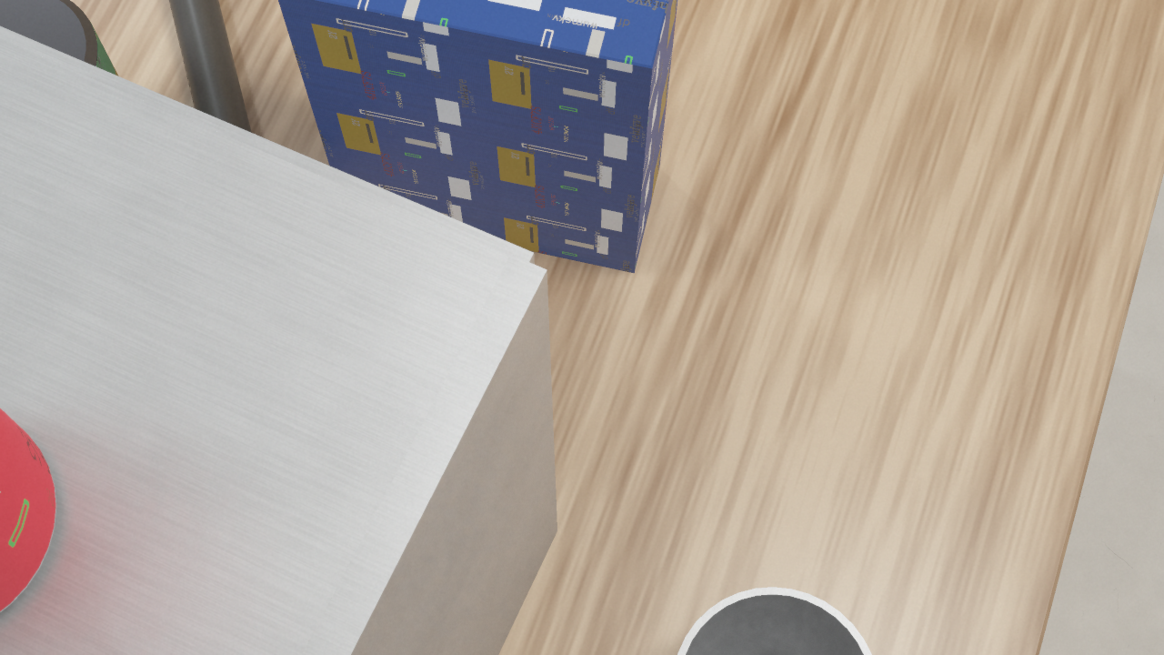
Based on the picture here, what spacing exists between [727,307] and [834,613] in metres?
0.190

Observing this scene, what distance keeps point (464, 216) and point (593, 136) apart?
0.412ft

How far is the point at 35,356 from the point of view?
17.87 inches

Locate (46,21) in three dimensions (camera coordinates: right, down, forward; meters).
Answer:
(-0.242, -0.138, 0.723)

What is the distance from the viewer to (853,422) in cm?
77.1

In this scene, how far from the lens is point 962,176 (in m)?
0.819

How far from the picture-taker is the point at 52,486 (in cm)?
43.3

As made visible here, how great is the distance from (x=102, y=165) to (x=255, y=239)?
0.053 meters

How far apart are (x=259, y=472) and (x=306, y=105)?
42.4cm

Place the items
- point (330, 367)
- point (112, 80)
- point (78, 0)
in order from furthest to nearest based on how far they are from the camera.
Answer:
point (78, 0), point (112, 80), point (330, 367)

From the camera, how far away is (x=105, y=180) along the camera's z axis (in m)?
0.474

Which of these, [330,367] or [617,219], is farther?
[617,219]

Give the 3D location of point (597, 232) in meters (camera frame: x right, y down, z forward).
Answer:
(0.007, -0.045, 0.763)

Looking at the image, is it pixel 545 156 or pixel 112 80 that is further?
pixel 545 156

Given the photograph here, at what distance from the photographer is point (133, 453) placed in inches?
17.47

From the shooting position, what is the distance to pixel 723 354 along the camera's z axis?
2.571ft

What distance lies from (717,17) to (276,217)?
0.437 m

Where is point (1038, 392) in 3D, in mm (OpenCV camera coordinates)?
(221, 32, 777)

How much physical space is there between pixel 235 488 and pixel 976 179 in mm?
496

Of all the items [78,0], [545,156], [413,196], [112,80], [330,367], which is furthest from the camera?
[78,0]

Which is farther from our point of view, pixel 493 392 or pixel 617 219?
pixel 617 219

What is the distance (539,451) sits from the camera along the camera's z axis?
595mm

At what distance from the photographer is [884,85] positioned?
2.751ft
